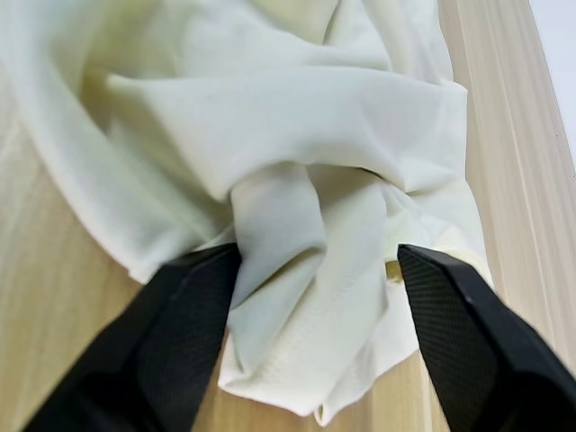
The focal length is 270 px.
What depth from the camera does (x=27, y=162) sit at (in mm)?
73

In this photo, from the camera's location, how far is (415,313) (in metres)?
0.085

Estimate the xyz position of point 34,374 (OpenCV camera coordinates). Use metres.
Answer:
(-0.070, 0.039, 0.072)

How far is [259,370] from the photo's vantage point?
85mm

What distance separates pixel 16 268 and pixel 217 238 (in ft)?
0.171

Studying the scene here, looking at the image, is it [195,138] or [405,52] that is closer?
[195,138]

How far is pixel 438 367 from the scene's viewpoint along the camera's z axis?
0.241ft

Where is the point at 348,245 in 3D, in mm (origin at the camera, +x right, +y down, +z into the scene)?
(20, 5, 102)

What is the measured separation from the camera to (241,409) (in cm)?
8.9

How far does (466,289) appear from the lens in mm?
63

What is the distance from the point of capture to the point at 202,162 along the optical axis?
77 mm

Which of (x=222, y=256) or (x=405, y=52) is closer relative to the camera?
(x=222, y=256)

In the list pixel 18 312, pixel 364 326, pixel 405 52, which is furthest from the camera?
pixel 405 52

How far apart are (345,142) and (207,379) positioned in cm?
8.3

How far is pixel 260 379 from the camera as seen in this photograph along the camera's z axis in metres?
0.085

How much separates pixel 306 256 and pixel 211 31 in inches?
3.31

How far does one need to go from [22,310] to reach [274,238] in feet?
0.230

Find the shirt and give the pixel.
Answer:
(271, 118)
